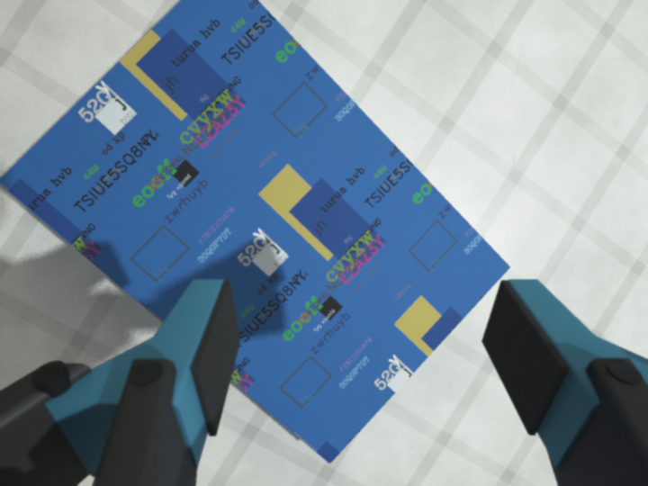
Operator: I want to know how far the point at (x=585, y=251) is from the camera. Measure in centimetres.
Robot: about 22.8 cm
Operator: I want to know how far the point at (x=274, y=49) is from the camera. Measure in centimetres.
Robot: about 17.0 cm
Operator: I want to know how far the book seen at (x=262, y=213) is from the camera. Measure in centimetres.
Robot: about 17.4 cm
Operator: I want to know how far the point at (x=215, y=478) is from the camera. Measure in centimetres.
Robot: about 20.7 cm
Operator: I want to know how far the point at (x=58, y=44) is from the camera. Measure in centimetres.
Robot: about 18.2 cm
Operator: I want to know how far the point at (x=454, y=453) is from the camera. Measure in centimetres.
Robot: about 22.6 cm
